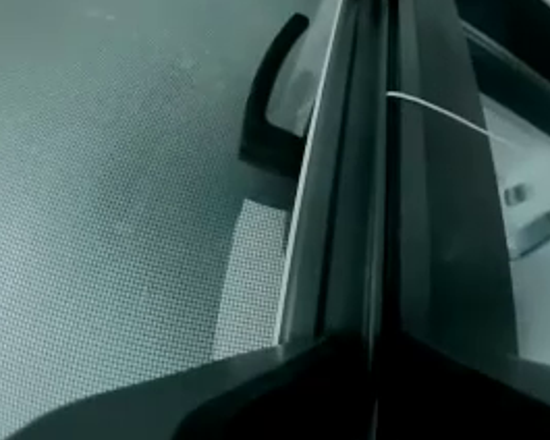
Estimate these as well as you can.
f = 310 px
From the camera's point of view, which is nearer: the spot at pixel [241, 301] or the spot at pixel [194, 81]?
spot at pixel [241, 301]
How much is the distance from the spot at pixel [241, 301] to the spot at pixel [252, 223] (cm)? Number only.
4.6
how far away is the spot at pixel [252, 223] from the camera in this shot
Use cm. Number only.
18.9
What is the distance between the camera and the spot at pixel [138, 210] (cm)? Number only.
17.9
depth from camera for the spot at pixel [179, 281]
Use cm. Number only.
17.2
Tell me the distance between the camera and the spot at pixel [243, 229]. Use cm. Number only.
18.7
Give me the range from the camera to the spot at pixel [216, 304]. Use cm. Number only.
17.2
